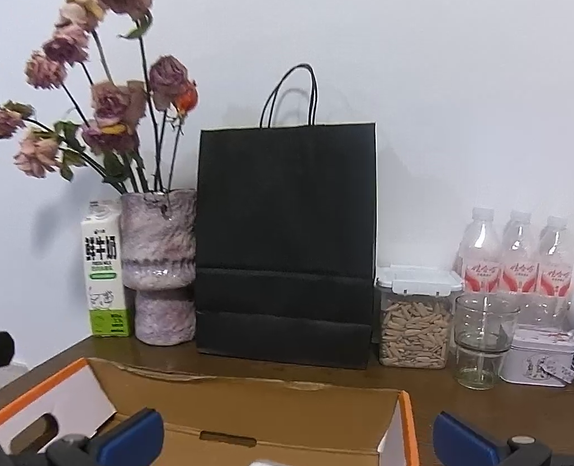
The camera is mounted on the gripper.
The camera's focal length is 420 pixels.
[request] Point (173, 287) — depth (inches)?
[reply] 23.9
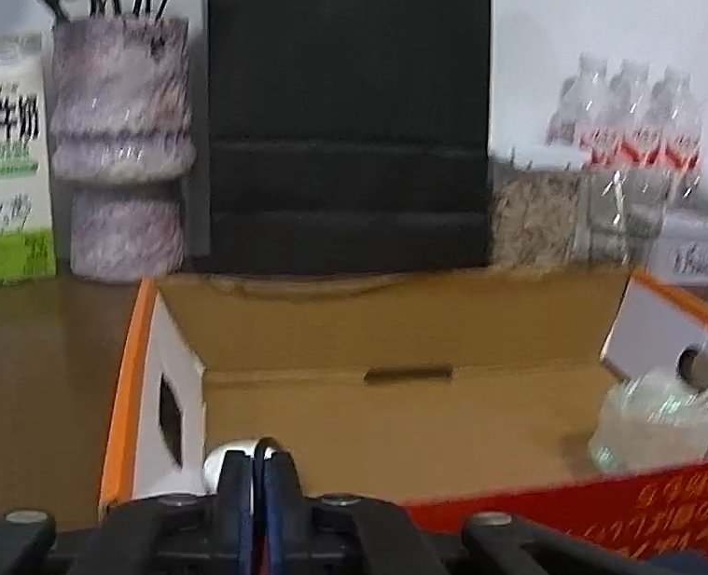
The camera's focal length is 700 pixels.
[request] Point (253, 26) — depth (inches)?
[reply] 22.5
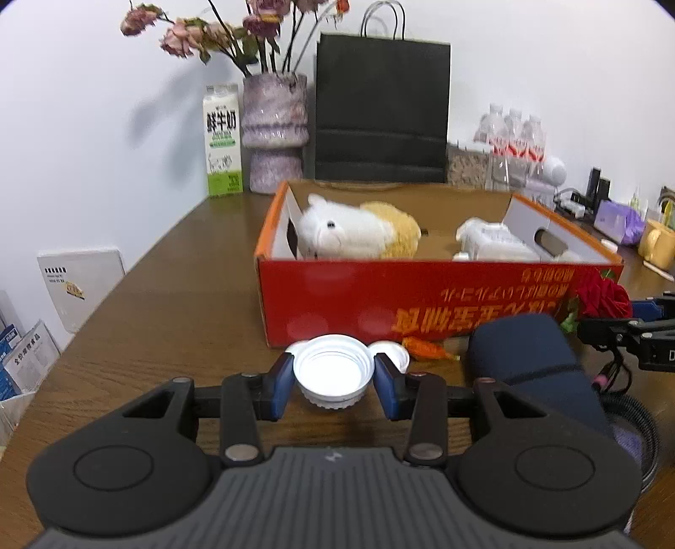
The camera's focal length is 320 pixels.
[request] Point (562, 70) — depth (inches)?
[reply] 20.9
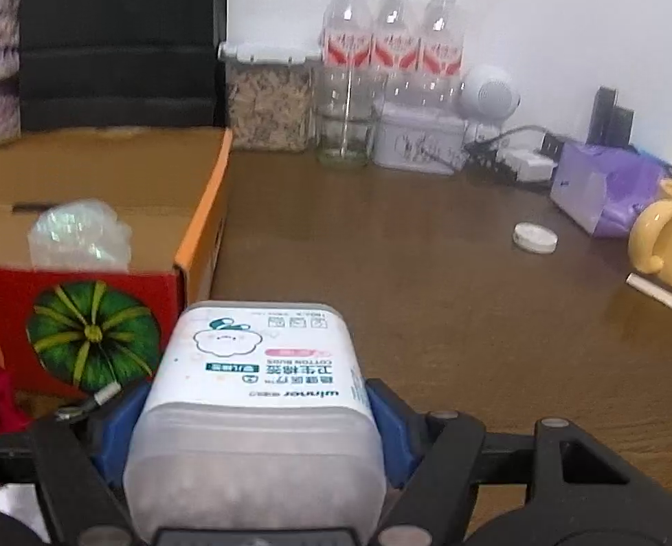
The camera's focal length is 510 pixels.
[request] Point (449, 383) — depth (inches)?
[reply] 10.1
